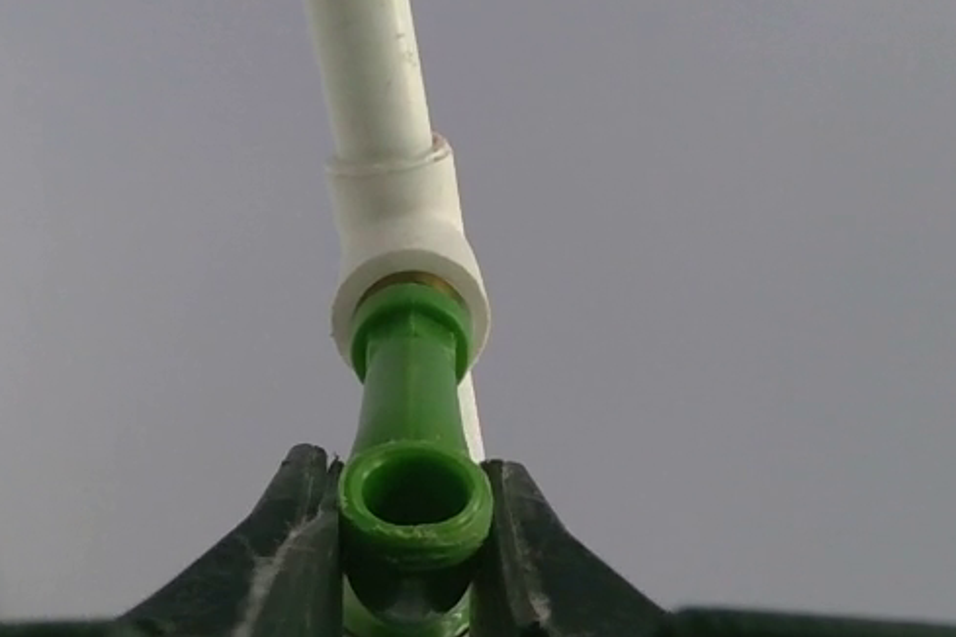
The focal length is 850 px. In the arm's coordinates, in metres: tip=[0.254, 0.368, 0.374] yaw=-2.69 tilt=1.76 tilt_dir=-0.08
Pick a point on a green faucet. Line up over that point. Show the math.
Green faucet: at (409, 376)
Going straight down, the gripper lands at: (413, 454)
Error right in the picture ≈ -0.016 m
Error up in the picture ≈ 0.013 m
Picture right, in the arm's axes = (cos(yaw), sin(yaw)) = (cos(-2.69), sin(-2.69)) = (-0.900, -0.436)
Picture up, in the arm's axes = (-sin(yaw), cos(yaw)) = (0.436, -0.900)
Move = error right · picture right + error up · picture up = -0.016 · (-0.900, -0.436) + 0.013 · (0.436, -0.900) = (0.020, -0.005) m
New position = tip + move = (0.254, 0.368) + (0.020, -0.005) = (0.274, 0.363) m
Distance to move = √(0.020² + (-0.005)²) = 0.021 m
Lined up already (within 0.02 m)? 0.021 ≥ 0.02, so no
